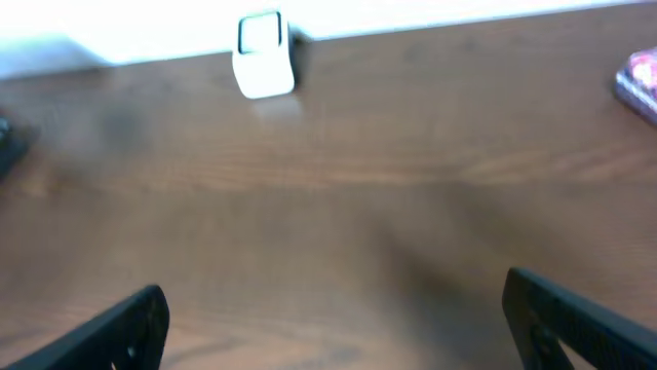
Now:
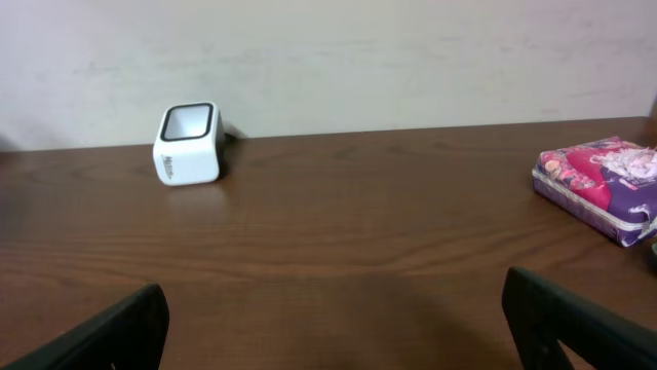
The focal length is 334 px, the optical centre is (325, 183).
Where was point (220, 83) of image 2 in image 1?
out of view
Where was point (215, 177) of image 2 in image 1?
[291, 89]
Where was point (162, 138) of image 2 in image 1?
[239, 51]
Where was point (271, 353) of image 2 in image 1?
[362, 243]
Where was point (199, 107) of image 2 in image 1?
[268, 16]
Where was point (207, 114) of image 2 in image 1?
[277, 23]
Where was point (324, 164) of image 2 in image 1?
[393, 69]
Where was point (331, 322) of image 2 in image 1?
[407, 221]
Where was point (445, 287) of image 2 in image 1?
[506, 194]
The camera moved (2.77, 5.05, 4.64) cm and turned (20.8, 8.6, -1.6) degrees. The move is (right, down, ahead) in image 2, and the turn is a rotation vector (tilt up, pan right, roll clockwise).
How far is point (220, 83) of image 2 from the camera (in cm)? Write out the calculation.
In image 1: out of view, so can't triangulate
Depth ≈ 56.6 cm
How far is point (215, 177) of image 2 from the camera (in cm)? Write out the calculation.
In image 1: (291, 89)
Lens distortion: small
Corrected for the turn = (291, 89) rotated by (-20.8, -8.6, 1.6) degrees = (242, 210)
Disparity in y = 210 - 177 = 33 px
Pixels from centre = 210 - 183 = 27 px
Depth = (focal length * move down - pixels from centre * move ahead) / disparity = (334 * 5.05 - 27 * 4.64) / 33 = (1686.7 - 125.28) / 33 = 1561.42 / 33 = 47.3 cm
